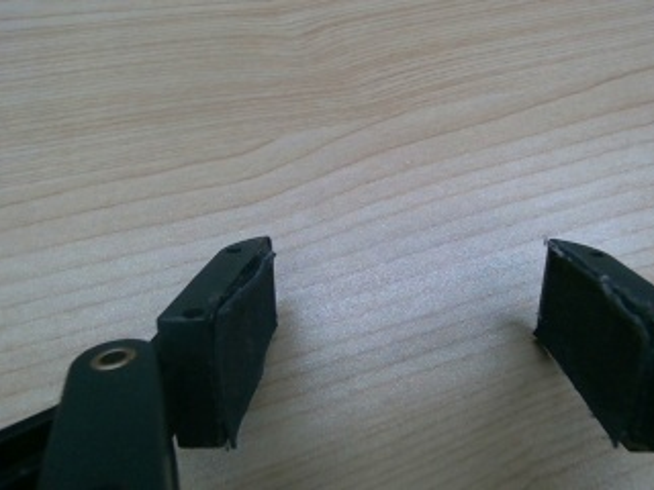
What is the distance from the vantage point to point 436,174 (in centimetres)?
12.8

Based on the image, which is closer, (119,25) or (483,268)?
(483,268)

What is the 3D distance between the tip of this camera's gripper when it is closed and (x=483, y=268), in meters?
0.021

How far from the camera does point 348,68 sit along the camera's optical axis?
153 mm

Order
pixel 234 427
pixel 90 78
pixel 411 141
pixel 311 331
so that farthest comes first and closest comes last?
pixel 90 78, pixel 411 141, pixel 311 331, pixel 234 427

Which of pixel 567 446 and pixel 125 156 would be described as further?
pixel 125 156

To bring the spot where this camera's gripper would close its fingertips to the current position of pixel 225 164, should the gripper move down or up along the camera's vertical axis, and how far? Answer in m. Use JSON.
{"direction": "up", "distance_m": 0.031}

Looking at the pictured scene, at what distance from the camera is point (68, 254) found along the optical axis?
121 mm

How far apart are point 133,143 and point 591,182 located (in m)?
0.138

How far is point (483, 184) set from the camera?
126 mm

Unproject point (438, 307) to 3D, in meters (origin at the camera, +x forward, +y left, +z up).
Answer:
(0.108, -0.028, -0.015)

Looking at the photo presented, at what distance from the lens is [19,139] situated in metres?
0.143

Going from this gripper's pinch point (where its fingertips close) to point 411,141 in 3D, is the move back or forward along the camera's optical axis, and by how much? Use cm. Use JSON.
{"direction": "forward", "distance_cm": 2.3}

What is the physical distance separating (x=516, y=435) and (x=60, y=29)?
0.653ft

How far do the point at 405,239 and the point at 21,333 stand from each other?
96mm

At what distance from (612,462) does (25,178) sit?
0.549ft

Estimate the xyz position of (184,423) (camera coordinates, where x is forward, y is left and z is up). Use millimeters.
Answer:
(70, 21, -27)

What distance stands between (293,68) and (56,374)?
0.375ft

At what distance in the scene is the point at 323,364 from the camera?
0.103 meters

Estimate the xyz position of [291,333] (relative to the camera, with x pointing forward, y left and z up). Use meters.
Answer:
(0.107, 0.008, -0.021)

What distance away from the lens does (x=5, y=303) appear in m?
0.115

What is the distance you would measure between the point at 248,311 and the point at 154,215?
6.1 centimetres

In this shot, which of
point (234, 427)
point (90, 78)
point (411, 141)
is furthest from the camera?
point (90, 78)

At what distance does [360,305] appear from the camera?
4.30 inches

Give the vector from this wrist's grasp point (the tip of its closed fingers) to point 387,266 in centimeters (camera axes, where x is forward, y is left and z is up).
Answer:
(0.2, 0.4, 0.2)

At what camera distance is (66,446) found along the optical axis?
53 mm
